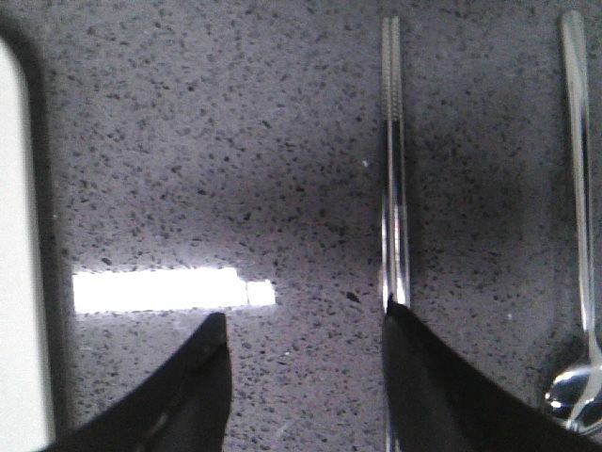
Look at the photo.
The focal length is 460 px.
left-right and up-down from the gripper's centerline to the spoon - 11.5 cm to the right; 7.2 cm down
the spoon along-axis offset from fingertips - 6.4 cm
